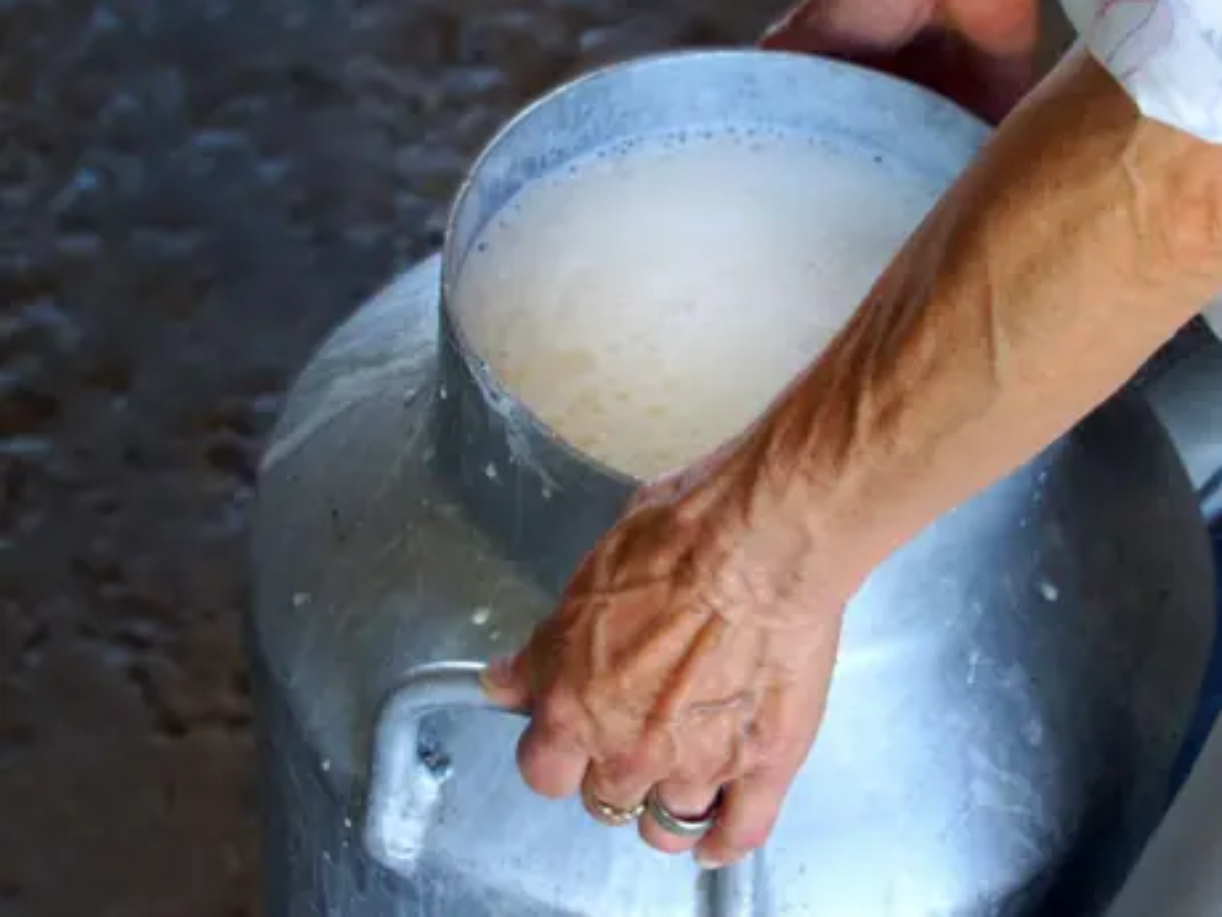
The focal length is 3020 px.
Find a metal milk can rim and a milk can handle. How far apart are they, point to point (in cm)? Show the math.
Metal milk can rim: at (516, 166), depth ≈ 118.3 cm
Milk can handle: at (410, 758), depth ≈ 110.9 cm
Difference across the image ≈ 22.4 cm
Depth difference = 118.3 − 110.9 = 7.4 cm
Distance = √(difference across the image² + depth difference²) = √(22.4² + 7.4²) = 23.6 cm
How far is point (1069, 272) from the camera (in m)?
0.938
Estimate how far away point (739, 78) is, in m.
1.222
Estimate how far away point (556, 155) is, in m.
1.205
